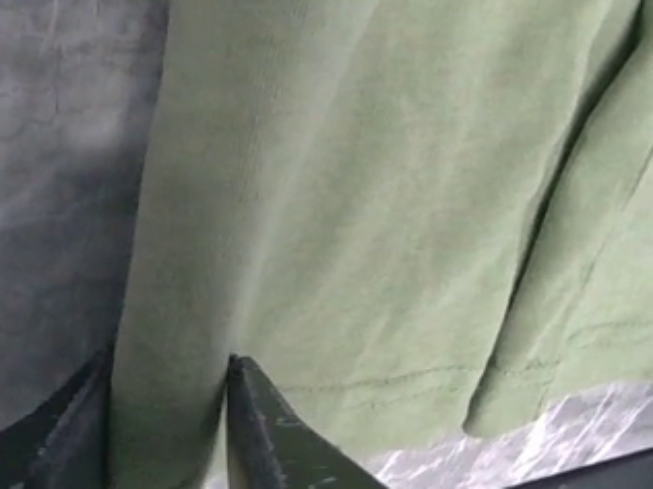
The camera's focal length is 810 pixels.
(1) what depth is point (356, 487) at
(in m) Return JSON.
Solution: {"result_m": 0.086}
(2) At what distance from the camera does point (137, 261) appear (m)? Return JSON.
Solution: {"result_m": 0.128}
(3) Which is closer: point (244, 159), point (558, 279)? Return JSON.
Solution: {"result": "point (244, 159)"}
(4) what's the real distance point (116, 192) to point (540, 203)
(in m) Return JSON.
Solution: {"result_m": 0.102}
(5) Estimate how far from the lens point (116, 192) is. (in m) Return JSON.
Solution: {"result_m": 0.131}
